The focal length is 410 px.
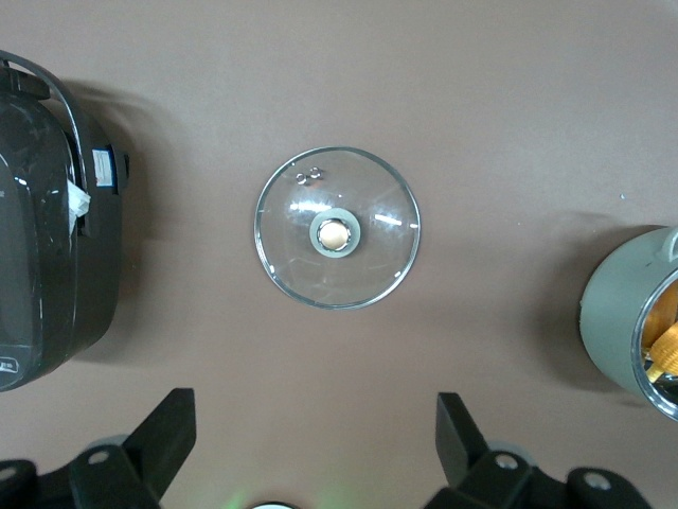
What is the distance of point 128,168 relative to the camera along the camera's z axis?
58.7cm

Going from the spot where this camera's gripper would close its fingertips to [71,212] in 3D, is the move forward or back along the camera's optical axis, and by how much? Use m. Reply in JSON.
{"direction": "forward", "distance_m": 0.287}

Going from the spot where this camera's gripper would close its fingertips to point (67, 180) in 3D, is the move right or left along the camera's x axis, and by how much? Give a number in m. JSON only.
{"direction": "left", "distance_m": 0.291}

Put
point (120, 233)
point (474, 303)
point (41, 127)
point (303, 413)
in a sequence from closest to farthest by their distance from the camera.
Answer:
point (41, 127)
point (120, 233)
point (474, 303)
point (303, 413)

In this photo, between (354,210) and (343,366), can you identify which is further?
(343,366)

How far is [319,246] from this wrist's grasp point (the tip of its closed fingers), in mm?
403

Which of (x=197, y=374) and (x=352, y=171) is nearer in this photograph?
(x=352, y=171)

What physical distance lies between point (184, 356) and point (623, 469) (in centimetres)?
73.3

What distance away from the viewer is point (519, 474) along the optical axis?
0.327 feet

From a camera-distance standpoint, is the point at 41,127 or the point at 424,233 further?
the point at 424,233

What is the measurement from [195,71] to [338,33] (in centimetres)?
20.5

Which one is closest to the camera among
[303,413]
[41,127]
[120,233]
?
[41,127]

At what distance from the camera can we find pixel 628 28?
0.547 metres

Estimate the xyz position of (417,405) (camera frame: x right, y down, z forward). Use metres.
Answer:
(0.121, 0.234, 0.654)

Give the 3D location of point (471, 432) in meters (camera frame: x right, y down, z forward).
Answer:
(0.038, 0.051, 0.120)

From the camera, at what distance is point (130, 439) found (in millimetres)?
115

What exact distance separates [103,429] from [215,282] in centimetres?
32.5

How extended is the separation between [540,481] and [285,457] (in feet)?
2.139

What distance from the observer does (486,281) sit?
0.615 meters

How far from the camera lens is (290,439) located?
671mm

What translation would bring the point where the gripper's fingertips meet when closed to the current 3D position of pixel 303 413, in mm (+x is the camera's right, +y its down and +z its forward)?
(-52, 186, 497)

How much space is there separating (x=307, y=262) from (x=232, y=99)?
254 millimetres

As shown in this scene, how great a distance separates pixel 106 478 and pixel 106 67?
2.080ft

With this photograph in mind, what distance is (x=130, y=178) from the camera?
1.962ft

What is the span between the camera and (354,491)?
0.686 metres

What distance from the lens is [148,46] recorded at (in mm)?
563

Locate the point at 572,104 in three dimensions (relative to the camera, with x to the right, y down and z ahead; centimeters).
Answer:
(32.0, -21.5, 56.6)
